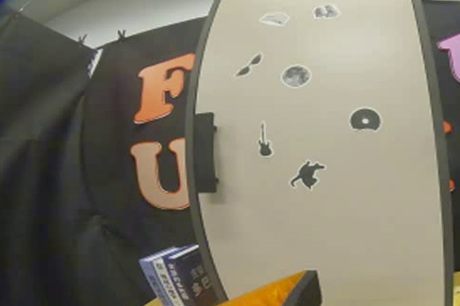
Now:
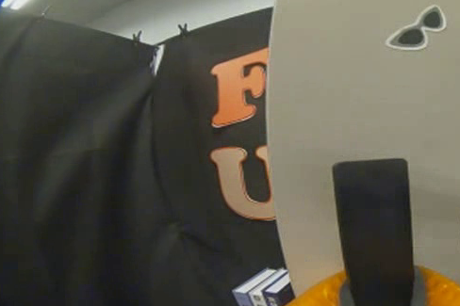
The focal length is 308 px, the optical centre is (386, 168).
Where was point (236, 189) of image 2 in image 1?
[150, 180]
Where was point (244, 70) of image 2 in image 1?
[167, 73]
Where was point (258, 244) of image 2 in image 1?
[167, 232]
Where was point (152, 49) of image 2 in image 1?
[91, 52]
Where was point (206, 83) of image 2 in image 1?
[133, 84]
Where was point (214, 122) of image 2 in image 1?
[136, 119]
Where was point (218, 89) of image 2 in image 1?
[142, 90]
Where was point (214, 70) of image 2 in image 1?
[141, 73]
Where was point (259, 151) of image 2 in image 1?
[172, 144]
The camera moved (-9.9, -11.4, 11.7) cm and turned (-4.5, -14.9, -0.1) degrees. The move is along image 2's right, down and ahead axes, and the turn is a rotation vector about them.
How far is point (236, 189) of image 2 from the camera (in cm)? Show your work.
Same point in image 1: (150, 180)
Lens distortion: too large to triangulate
Depth by eye ≈ 102.2 cm
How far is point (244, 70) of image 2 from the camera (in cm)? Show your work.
Same point in image 1: (167, 73)
Lens distortion: too large to triangulate
Depth by eye ≈ 102.9 cm
